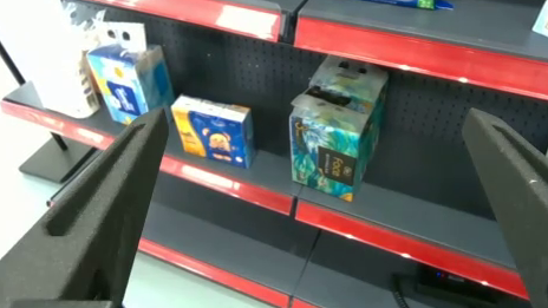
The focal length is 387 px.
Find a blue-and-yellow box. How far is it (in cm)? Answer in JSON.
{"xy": [214, 131], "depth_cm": 75.4}
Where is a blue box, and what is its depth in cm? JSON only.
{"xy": [128, 77], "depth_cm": 77.3}
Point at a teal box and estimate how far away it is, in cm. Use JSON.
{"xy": [338, 138], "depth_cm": 65.3}
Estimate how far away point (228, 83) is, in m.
0.95
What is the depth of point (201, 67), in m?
0.95
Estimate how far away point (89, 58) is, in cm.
78.3
